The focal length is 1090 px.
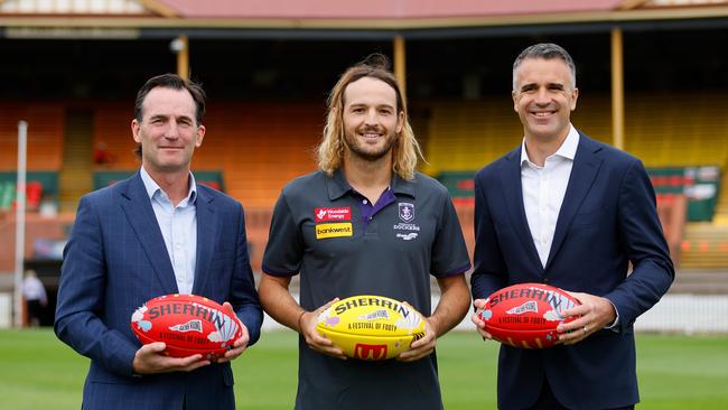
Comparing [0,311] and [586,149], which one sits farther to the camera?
[0,311]

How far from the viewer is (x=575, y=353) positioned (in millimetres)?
5254

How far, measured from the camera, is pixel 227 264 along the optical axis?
5.20 m

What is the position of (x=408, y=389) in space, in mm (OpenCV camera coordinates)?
(211, 878, 5188)

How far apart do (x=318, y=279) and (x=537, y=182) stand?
1178 mm

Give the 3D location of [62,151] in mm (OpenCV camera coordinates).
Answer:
(-9338, -1646, 33688)

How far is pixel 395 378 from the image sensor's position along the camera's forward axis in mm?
5180

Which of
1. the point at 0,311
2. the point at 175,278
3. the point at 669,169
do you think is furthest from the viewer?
the point at 669,169

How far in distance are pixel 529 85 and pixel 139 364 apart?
7.36ft

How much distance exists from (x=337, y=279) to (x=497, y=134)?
1149 inches

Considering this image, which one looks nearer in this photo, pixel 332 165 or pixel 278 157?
pixel 332 165

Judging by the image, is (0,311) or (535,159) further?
(0,311)

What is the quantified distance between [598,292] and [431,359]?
869 mm

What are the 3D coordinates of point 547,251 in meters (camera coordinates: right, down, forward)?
(0.89, 0.23, 5.28)

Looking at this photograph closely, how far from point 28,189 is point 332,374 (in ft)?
89.4

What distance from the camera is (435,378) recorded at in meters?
5.33

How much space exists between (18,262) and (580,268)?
22214mm

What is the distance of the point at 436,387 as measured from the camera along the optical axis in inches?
209

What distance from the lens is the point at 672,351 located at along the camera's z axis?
56.9 ft

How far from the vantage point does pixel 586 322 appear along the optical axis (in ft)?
16.2

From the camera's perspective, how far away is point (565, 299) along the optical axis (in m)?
4.98

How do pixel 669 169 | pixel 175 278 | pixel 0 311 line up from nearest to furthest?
pixel 175 278
pixel 0 311
pixel 669 169

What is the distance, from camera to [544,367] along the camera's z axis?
5289 millimetres
